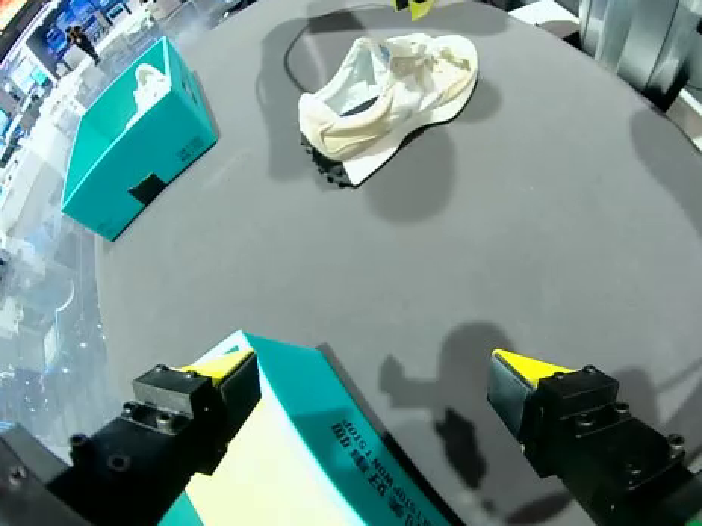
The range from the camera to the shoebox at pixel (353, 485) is 17.0 centimetres.
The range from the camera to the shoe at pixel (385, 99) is 31.0 centimetres.
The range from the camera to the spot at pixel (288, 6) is 65.6 centimetres.
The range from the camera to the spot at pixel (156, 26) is 397.5 centimetres.
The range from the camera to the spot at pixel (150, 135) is 40.7 centimetres.
